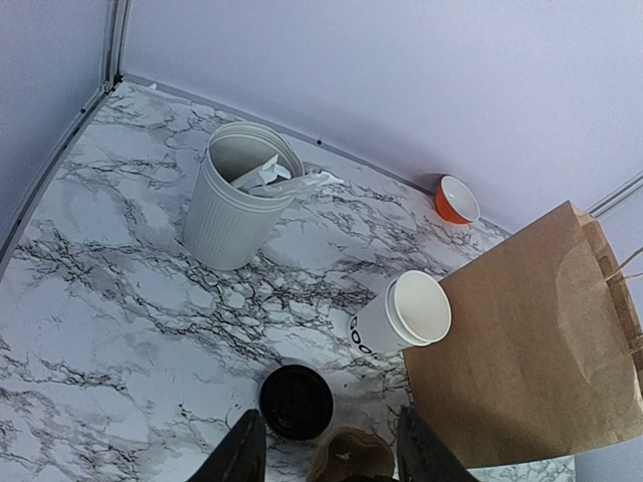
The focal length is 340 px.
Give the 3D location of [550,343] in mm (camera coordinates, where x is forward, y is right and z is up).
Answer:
(291, 231, -100)

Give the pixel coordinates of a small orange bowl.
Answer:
(457, 199)

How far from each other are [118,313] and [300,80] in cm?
47.1

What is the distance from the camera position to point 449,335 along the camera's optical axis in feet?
1.355

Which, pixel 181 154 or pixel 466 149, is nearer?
pixel 181 154

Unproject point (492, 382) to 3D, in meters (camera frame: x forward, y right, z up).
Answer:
(0.347, 0.195, -0.159)

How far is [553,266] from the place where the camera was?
0.298 m

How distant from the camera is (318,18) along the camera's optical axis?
453 mm

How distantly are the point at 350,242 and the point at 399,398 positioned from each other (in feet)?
0.830

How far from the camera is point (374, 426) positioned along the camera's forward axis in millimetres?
405

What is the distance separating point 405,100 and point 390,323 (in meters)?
0.420

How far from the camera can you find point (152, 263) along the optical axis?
375 millimetres

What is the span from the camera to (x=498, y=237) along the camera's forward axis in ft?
2.660

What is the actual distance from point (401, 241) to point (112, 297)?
0.475 meters

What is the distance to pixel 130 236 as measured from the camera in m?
0.375

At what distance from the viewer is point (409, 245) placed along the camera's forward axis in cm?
61.3

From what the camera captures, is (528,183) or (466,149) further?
(528,183)
